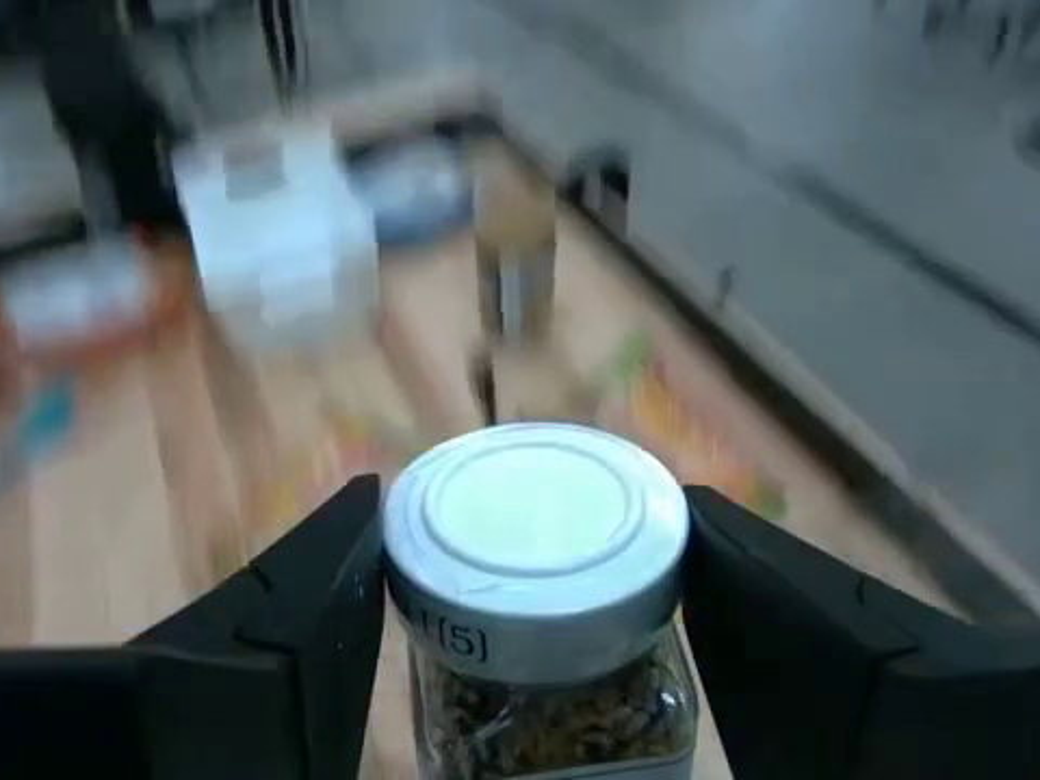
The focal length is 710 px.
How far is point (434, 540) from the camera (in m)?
0.095
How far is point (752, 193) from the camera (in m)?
2.164
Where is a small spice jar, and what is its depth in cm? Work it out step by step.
Location: (538, 516)
Opposite edges: (396, 610), (677, 596)
Span in pixels = sqrt((677 - 396)^2 + (610 - 596)^2) = 281 px
Physical span ≈ 3.7 cm
Distance = focal length * physical span / span in pixels = 710 * 3.7 / 281 = 9.3 cm
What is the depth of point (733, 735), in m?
0.083
